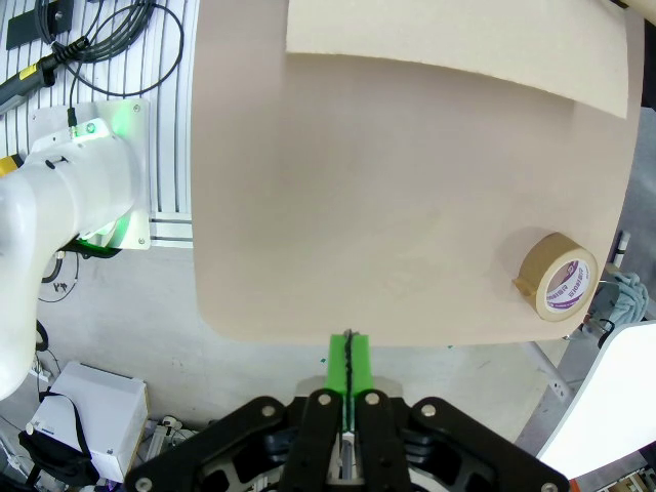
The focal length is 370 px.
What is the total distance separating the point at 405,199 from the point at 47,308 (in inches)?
72.06

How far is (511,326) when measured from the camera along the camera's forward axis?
48.8 cm

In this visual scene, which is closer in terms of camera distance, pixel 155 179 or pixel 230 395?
pixel 155 179

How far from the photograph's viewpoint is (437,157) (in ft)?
1.266

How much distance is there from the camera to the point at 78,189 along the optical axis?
0.354m

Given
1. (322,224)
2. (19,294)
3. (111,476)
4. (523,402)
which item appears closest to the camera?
(19,294)

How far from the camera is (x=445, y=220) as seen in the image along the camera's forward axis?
416 mm

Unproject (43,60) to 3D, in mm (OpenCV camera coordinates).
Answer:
(-435, -296, 377)

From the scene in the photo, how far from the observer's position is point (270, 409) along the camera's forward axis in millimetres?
110

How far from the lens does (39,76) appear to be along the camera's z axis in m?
0.384

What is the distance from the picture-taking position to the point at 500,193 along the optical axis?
0.407 metres

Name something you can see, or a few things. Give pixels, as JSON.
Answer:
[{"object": "tape roll", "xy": [559, 279]}]

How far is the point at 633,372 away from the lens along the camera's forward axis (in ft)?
2.006

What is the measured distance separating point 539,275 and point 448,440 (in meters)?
0.389

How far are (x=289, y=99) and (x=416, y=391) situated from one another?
169.4 cm

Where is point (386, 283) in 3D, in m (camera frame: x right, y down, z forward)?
(0.072, 0.035, 0.444)

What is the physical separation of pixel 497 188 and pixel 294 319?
29.9 centimetres

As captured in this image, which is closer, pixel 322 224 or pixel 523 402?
pixel 322 224
